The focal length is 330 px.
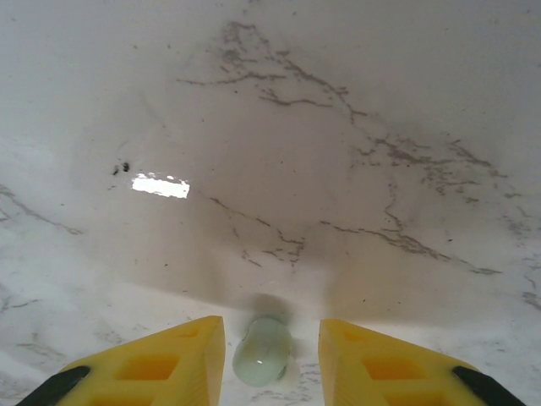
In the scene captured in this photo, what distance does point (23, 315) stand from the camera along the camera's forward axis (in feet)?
0.38

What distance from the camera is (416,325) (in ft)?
0.32

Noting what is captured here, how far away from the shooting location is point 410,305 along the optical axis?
93 mm

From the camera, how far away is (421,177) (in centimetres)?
7.4

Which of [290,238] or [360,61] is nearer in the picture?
[360,61]

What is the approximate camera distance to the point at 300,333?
103mm

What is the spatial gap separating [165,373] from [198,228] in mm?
35

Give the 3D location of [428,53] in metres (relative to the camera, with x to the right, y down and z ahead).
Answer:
(0.030, -0.029, 0.062)

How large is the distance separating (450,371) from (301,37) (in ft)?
0.23

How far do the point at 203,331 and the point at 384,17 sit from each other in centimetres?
7.7

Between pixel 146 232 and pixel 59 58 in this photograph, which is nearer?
pixel 59 58

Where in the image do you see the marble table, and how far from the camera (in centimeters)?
[279,127], 7.3 centimeters

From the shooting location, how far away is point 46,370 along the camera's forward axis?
0.426 ft

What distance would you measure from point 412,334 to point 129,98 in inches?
3.89

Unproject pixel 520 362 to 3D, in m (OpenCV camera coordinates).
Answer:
(0.074, 0.047, 0.098)

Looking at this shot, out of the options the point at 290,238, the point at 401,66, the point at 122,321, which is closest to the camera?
the point at 401,66

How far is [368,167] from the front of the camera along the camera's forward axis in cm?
7.5

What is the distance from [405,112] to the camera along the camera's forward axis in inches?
2.68
